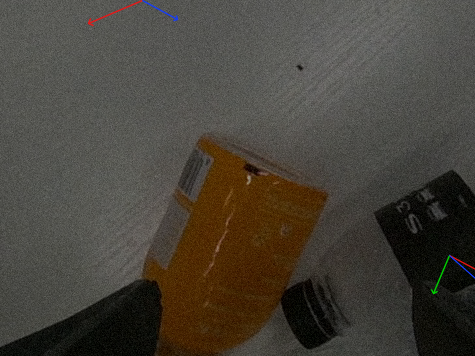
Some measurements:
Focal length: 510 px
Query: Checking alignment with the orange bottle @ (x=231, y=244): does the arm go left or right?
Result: left
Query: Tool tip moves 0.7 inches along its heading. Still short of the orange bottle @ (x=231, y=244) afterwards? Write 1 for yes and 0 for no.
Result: 1
